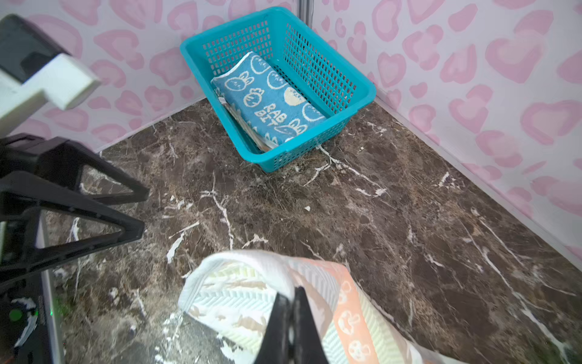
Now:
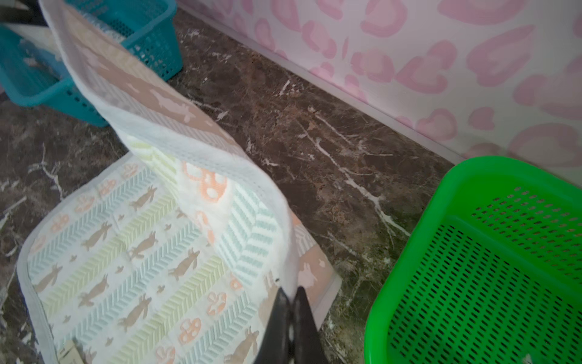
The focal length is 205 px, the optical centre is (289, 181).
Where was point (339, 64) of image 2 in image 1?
[514, 176]
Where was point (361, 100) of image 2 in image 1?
[528, 216]
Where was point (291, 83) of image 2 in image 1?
[450, 176]
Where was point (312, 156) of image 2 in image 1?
[480, 268]
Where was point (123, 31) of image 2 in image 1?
[283, 80]
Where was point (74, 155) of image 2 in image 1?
[240, 193]
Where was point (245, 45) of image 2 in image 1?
[399, 121]
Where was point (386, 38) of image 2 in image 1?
out of view
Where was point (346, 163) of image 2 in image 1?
[520, 288]
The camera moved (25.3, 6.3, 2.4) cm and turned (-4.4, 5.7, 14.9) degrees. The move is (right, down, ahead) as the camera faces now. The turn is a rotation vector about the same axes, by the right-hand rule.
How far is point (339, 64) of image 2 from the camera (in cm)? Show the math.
Match in image 1: (514, 176)
Lens distortion: small, but non-square pixels can throw off triangulation
Estimated depth ≈ 37.3 cm
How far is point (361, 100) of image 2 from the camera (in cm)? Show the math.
Match in image 1: (528, 216)
Lens distortion: small
With the camera's turn undone = (528, 216) rotated by (4.4, -5.7, -14.9) degrees = (484, 144)
Parallax in x = 484 - 361 = 123 px
Pixels from centre = 484 - 289 = 195 px
Depth = (focal length * move right - pixels from centre * move ahead) / parallax = (205 * 25.3 - 195 * 2.4) / 123 = (5186.5 - 468) / 123 = 4718.5 / 123 = 38.4 cm
